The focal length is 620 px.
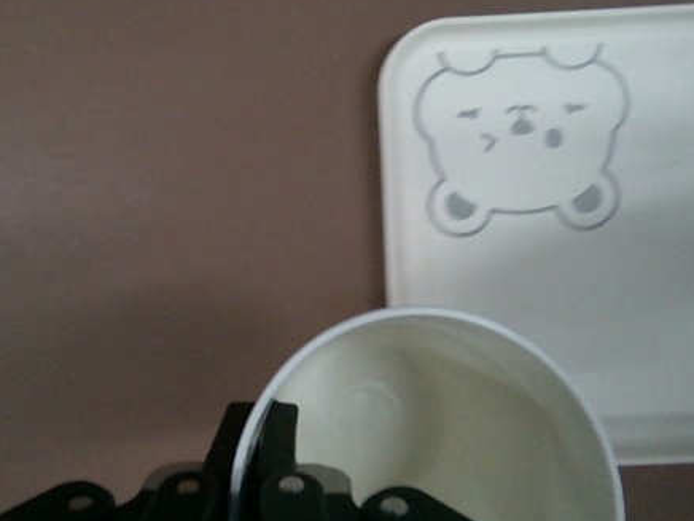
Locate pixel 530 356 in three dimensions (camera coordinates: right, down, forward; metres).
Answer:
(0.043, 0.023, 0.152)

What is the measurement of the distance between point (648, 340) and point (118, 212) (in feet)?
0.90

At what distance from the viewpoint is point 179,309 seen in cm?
31.1

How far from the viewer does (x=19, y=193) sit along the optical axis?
298 millimetres

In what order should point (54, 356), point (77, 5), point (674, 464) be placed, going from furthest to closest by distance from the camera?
point (674, 464) > point (54, 356) > point (77, 5)

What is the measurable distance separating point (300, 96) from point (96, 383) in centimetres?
18.0

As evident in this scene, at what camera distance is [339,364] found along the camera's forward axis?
0.21 meters

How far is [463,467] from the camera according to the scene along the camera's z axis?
0.648 ft

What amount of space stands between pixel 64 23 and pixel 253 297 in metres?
0.17

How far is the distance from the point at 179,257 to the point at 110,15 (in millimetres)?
124

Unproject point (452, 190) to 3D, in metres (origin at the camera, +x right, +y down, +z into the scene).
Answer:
(0.051, -0.035, 0.307)

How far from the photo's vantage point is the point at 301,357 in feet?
0.48

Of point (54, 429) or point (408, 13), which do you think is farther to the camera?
point (54, 429)

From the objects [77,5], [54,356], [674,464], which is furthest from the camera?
[674,464]

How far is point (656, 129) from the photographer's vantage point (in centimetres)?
30.8

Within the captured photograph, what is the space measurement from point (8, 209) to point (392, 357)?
0.708 feet

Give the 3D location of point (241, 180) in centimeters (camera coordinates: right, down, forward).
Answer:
(-5.3, -4.0, 30.3)

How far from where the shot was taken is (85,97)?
0.29 m

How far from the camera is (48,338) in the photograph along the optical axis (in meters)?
0.31

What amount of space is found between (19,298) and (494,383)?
245 mm

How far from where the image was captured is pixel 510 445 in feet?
0.59

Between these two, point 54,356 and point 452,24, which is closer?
point 452,24
